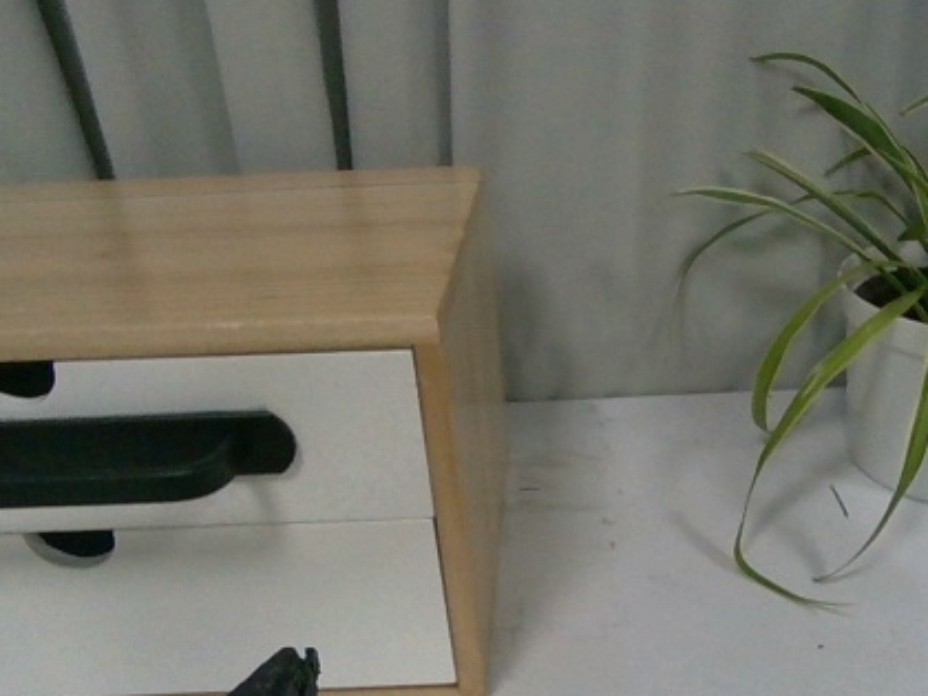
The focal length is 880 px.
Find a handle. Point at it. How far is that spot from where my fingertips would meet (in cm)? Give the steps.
Where the fingertips would meet: at (631, 652), depth ≈ 10.0 cm
Handle: at (65, 462), depth ≈ 34.5 cm
Forward = object depth - fingertip depth = 34.5 - 10.0 = 24.5 cm
Right of the fingertips ≈ -20.4 cm
Down from the fingertips ≈ -1.9 cm
Straight-line distance = sqrt(forward^2 + right^2 + down^2) = sqrt(24.5^2 + (-20.4)^2 + (-1.9)^2) = 31.9 cm
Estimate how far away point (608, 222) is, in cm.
64.4
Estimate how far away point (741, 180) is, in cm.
63.0
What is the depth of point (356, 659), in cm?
42.8
